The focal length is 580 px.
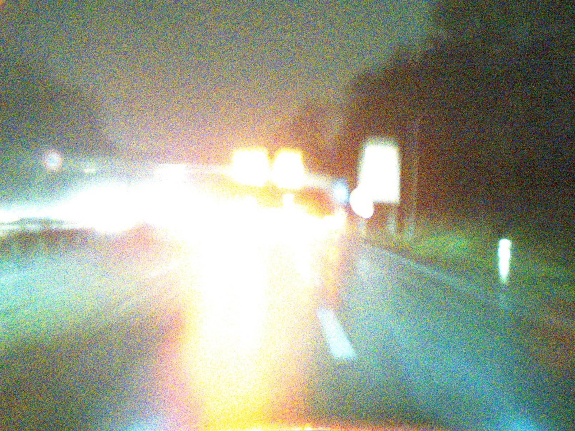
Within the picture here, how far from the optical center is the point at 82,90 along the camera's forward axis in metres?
24.5

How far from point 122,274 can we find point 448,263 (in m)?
9.68

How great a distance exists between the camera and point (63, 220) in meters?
24.6

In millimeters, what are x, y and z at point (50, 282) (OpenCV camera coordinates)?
(-9745, 2620, 24431)

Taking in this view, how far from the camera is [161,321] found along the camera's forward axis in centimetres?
825

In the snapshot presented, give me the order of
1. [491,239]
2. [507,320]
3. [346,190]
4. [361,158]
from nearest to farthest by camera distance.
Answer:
1. [507,320]
2. [491,239]
3. [361,158]
4. [346,190]

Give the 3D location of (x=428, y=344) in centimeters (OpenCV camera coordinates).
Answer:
(171, 149, 696)

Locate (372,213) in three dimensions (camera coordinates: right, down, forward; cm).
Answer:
(548, -11, 3729)

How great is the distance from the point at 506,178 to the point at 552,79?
43.3 ft

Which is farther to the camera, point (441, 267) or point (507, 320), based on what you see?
point (441, 267)

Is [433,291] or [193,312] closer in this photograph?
[193,312]

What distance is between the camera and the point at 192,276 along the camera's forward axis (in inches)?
543

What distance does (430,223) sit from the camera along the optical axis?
3490 cm

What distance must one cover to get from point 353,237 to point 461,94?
14791 mm

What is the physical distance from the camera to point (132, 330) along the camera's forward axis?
7605mm

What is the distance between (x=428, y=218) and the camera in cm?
3720

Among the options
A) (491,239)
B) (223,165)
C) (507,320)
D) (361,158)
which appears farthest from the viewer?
(223,165)

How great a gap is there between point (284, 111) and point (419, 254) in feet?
196

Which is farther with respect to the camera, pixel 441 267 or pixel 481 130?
pixel 481 130

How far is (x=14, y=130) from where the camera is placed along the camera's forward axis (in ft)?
76.0

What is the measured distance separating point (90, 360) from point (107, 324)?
1884 millimetres

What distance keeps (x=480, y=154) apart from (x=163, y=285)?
15700mm

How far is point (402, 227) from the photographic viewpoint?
3714cm
